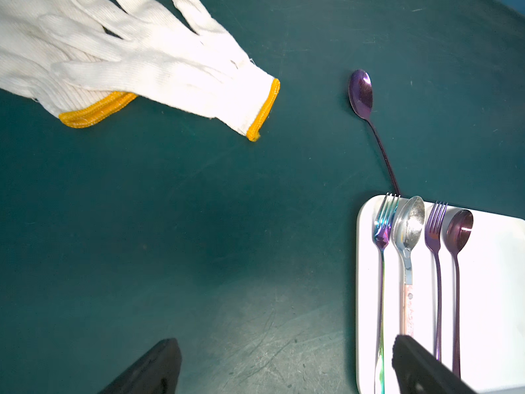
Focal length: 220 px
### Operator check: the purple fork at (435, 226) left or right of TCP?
right

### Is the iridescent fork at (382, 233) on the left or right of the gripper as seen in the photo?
The answer is right.

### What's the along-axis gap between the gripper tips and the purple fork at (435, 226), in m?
Something like 0.178 m.

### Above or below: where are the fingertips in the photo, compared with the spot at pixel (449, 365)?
The fingertips appear above the spot at pixel (449, 365) in the photo.

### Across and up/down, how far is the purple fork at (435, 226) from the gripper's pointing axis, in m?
Aligning the claw with the purple fork at (435, 226) in the gripper frame takes 0.187 m to the right and 0.060 m down.

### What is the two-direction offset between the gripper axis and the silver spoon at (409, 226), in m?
The sideways and vertical offset from the gripper's axis to the silver spoon at (409, 226) is 0.139 m to the right and 0.045 m down.

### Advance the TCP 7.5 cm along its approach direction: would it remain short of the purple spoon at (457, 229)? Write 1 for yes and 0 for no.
1

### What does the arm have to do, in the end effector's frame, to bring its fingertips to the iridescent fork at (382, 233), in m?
Move the gripper 0.109 m to the right, 0.053 m down and 0.153 m forward.

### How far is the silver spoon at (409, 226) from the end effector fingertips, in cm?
That's about 21.2 cm.

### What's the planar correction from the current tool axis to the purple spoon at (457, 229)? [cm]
The sideways and vertical offset from the gripper's axis to the purple spoon at (457, 229) is 21.3 cm to the right and 6.2 cm down.

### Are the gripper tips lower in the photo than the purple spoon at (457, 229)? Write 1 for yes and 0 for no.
1.

